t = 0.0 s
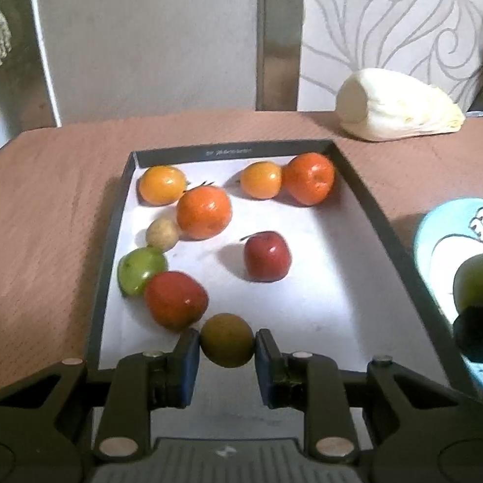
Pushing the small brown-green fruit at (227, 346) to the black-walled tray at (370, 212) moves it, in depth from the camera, farther
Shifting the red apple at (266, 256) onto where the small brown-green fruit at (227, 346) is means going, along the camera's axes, 2.4 centimeters to the left, 3.5 centimeters down and 7.6 centimeters back.
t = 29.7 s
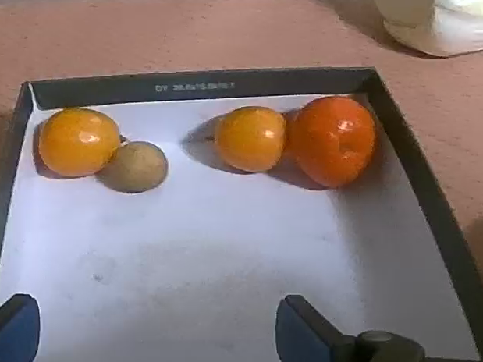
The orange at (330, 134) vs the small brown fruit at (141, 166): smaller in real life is the small brown fruit.
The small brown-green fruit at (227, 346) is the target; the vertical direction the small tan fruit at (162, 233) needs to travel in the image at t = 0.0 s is down.
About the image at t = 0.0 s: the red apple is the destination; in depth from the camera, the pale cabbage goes closer
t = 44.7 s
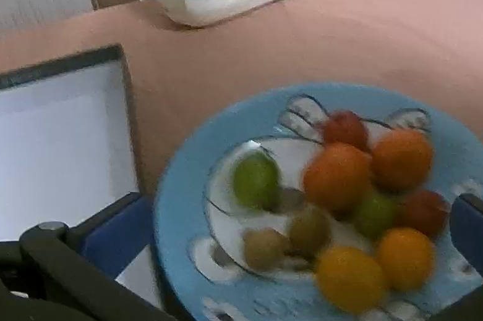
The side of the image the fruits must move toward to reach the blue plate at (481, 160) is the right.
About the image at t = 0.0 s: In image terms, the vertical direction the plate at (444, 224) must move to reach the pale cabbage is up.
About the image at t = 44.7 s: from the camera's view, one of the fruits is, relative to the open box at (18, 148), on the right.
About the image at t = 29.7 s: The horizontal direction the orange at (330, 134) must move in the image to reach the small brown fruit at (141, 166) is left.
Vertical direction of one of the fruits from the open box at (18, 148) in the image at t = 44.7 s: down
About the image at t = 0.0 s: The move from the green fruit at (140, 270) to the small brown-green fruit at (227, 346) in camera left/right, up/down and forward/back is 5.1 centimeters to the right, 2.7 centimeters down and 7.0 centimeters back.
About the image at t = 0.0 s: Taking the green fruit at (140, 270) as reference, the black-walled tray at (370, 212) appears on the right side in the photo.
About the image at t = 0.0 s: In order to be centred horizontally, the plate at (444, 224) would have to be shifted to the left.
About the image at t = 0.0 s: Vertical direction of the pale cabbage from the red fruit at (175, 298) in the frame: up
